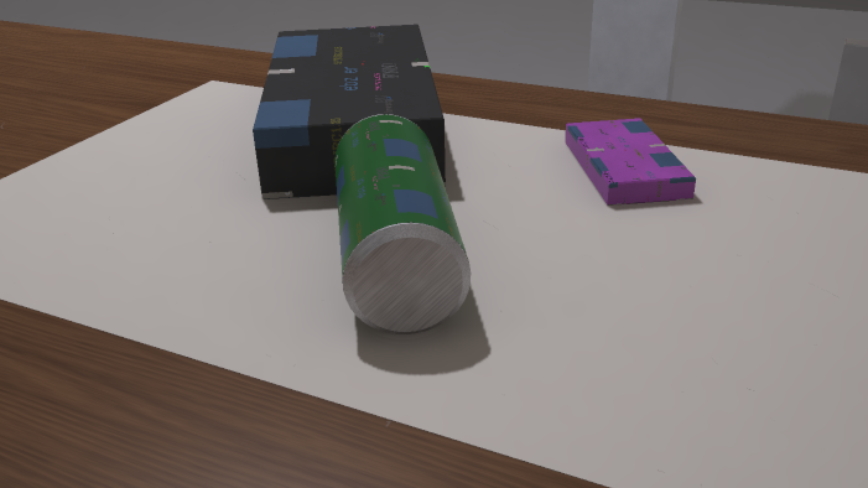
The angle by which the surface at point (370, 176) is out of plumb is 67 deg.
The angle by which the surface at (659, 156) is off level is 0 deg.
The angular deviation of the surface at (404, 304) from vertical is 0 deg.
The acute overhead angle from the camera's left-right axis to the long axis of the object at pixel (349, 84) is 85 deg.
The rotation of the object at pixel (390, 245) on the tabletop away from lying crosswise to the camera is 83 deg.
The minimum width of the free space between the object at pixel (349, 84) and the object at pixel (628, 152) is 8 cm.
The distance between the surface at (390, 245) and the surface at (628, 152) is 21 cm.
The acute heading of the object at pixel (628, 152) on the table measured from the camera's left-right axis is 83 deg.
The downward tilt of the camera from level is 29 deg.
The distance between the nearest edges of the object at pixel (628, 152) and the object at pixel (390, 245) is 9 cm.
